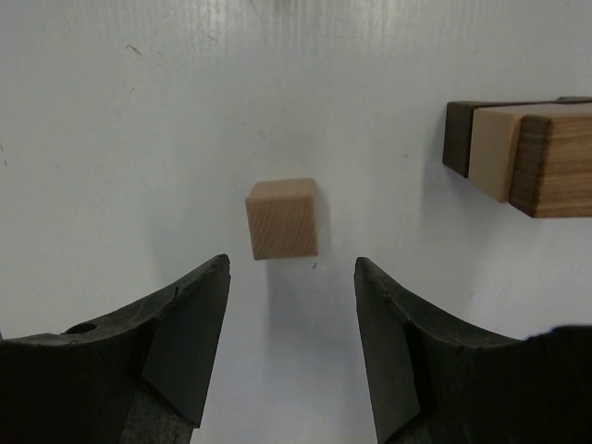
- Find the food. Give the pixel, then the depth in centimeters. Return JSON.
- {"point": null, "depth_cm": null}
- I want to know how far pixel (471, 96) is from the camera. (Unit: centimeters) Return JSON.
- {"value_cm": 17}
- Looking at this photo, is pixel (568, 145) or pixel (571, 38) farther from where the picture was taken? Return JSON.
- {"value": "pixel (571, 38)"}
- Which one is farther, camera-wise: pixel (59, 293) or the table at (139, 119)? Return JSON.
- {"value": "pixel (59, 293)"}
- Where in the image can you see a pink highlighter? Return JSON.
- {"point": null}
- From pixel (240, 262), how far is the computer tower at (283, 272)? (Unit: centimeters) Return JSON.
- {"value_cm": null}
